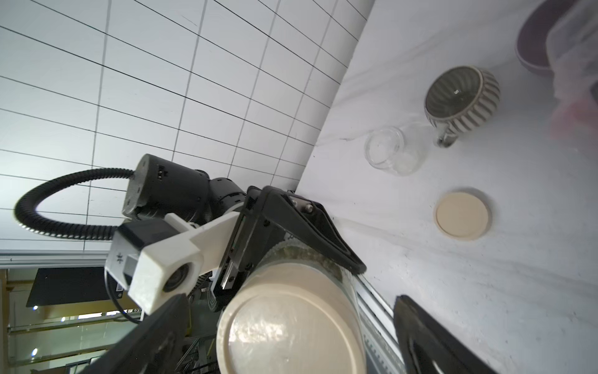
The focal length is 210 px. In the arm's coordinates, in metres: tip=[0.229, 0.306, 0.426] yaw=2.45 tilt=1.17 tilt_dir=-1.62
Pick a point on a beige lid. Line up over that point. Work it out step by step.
Beige lid: at (462, 213)
Going straight down, the gripper lands at: (313, 304)
Offset right in the image ≈ -0.036 m, after correcting for the viewing angle (in raw pixels, the point is right of the landing spot)
Offset up in the image ≈ 0.106 m
Image right, in the arm's axes = (cos(yaw), sin(yaw)) = (cos(2.45), sin(2.45)) = (-0.770, 0.638)
Image up, in the arm's axes = (-sin(yaw), cos(yaw)) = (-0.638, -0.770)
Move = offset right * image right + offset up * image up = -0.036 * (-0.770, 0.638) + 0.106 * (-0.638, -0.770) = (-0.040, -0.105) m
Goal = tip + move = (0.229, 0.306) + (-0.040, -0.105) = (0.189, 0.201) m
Length of the move = sqrt((-0.040)^2 + (-0.105)^2) = 0.112 m
Already lined up (within 0.02 m)? 0.112 >= 0.02, so no
